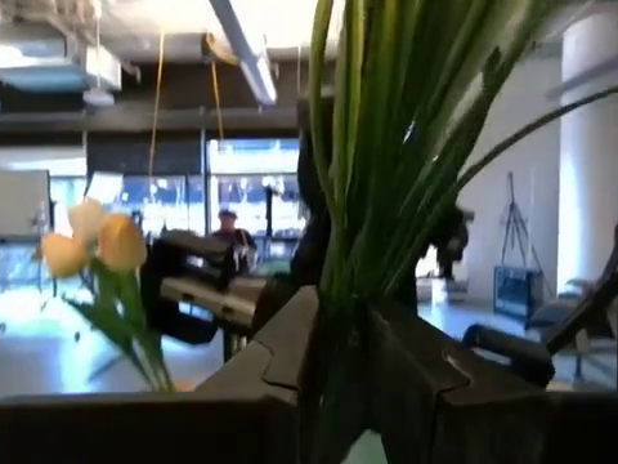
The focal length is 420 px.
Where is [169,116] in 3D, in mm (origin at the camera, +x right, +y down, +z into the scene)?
(-1538, -1264, 4549)

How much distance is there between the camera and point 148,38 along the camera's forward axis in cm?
415.4

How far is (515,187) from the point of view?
4555 mm

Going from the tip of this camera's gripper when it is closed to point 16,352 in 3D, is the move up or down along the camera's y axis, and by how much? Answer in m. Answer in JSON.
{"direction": "down", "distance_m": 0.975}

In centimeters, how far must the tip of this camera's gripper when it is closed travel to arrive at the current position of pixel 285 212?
361.0

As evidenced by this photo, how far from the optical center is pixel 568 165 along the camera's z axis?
4.121 metres

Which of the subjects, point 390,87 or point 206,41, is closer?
point 390,87

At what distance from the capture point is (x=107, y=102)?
14.677ft

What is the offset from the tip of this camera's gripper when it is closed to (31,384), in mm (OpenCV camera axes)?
(-1897, 1017, 2655)

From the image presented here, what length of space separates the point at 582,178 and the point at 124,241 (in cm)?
457.7

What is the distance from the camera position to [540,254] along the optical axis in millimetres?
4388

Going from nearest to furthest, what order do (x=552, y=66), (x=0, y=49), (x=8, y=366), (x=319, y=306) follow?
(x=319, y=306)
(x=8, y=366)
(x=0, y=49)
(x=552, y=66)

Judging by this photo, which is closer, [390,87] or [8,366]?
[390,87]

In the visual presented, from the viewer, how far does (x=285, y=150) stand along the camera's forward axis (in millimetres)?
4459

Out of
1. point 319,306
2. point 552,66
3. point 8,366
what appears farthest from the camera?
point 552,66

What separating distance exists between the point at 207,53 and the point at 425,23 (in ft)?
15.795

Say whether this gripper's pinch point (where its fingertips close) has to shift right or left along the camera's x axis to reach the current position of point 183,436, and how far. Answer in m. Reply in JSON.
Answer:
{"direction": "left", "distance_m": 0.019}

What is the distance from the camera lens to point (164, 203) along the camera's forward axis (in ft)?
14.903

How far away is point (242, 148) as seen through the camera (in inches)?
177.54

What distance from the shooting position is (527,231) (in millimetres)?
4483

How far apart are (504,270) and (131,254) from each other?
486.5cm

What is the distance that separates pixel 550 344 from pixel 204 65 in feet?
15.227

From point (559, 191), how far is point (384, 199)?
496.2 centimetres

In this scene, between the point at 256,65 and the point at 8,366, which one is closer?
the point at 8,366

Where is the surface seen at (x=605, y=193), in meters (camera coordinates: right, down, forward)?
(2.707, -0.347, 3.817)

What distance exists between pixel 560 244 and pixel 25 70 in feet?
18.596

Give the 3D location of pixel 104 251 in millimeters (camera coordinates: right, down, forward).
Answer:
(-157, 15, 317)
